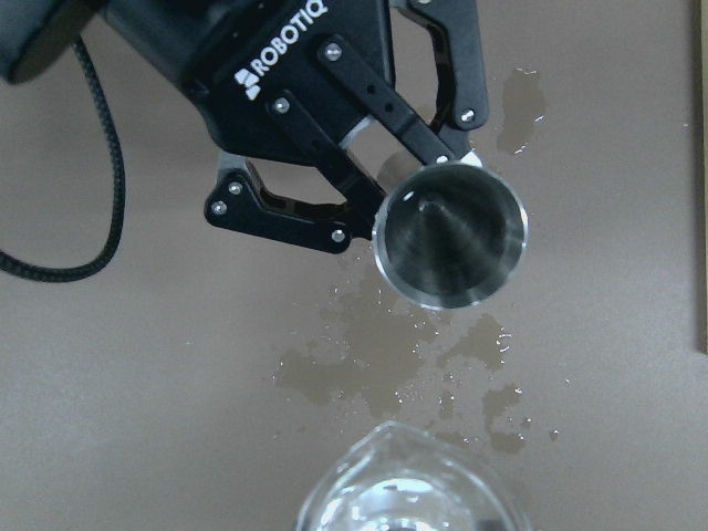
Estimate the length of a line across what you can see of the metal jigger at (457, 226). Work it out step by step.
True size ≈ 4.7 cm
Edges: (396, 289), (503, 181)
Size in pixels = √((503 − 396)² + (289 − 181)²) = 152 px
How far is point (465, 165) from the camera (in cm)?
15.4
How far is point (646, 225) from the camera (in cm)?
38.3
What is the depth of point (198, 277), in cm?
38.3
